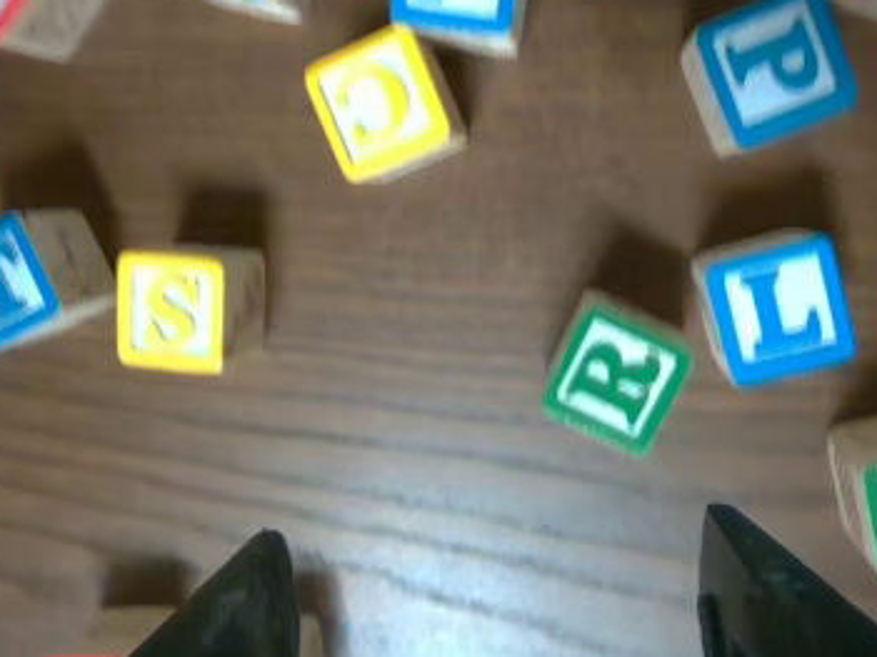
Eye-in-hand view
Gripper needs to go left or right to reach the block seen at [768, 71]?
Right.

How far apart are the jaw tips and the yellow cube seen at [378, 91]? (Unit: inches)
About 5.4 inches.

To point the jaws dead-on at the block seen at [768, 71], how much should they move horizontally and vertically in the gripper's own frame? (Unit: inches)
Right: 2.7 inches, then up: 1.6 inches.

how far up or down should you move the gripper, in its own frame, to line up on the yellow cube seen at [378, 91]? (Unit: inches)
Up: 1.3 inches.

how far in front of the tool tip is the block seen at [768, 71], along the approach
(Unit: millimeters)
About 120 millimeters.

